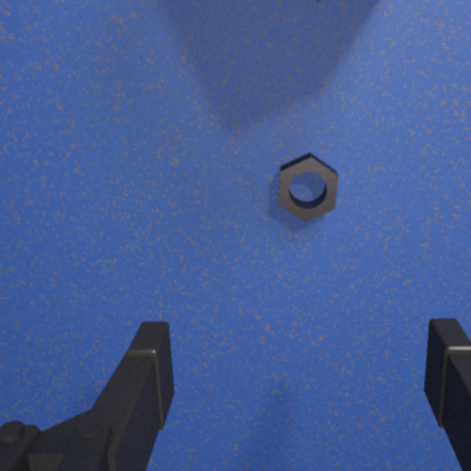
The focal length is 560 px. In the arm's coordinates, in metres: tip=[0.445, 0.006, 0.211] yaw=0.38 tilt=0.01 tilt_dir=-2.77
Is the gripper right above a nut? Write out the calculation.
Nut: at (313, 205)
Going straight down, the gripper lands at: (292, 228)
Error right in the image ≈ 0.010 m
Error up in the image ≈ 0.013 m
Image right, in the arm's axes = (cos(yaw), sin(yaw)) = (cos(0.38), sin(0.38)) = (0.929, 0.371)
Image up, in the arm's axes = (-sin(yaw), cos(yaw)) = (-0.371, 0.929)
Move = error right * image right + error up * image up = 0.010 * (0.929, 0.371) + 0.013 * (-0.371, 0.929) = (0.004, 0.016) m
New position = tip + move = (0.445, 0.006) + (0.004, 0.016) = (0.449, 0.022) m
Length of the move = sqrt(0.004^2 + 0.016^2) = 0.016 m
Lined up (within 0.02 m)? 0.016 < 0.02, so yes
